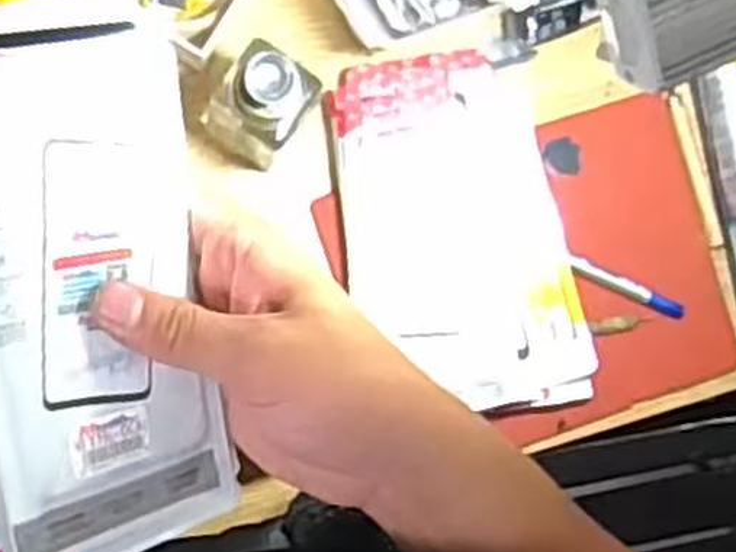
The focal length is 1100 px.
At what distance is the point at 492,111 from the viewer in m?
0.704

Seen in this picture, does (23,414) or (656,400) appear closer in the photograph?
(23,414)

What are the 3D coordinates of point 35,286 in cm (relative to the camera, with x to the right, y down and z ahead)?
(-11.1, 0.4, 36.5)

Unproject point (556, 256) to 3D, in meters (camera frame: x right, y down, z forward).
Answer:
(0.121, -0.012, 0.707)

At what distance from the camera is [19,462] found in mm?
370

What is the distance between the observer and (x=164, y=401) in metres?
0.403

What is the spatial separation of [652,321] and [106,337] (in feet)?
1.503

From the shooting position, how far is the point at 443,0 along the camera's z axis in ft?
2.327

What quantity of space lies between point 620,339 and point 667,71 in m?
0.462

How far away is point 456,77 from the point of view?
70.2 cm

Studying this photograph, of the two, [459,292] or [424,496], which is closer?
[424,496]

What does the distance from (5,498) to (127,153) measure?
0.409ft

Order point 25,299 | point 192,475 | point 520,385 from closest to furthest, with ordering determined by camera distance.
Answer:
point 25,299 < point 192,475 < point 520,385

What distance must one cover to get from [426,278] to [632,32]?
0.410 meters

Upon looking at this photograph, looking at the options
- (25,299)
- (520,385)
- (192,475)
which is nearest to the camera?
(25,299)

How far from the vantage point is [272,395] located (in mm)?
368

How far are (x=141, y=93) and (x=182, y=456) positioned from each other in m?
0.135

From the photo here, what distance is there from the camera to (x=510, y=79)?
2.350ft

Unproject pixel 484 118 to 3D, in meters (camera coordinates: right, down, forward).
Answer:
(0.073, -0.099, 0.700)

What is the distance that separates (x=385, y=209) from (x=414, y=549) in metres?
0.329

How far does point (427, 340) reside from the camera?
2.305ft

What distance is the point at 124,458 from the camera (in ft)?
1.294

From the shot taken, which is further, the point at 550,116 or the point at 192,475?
the point at 550,116
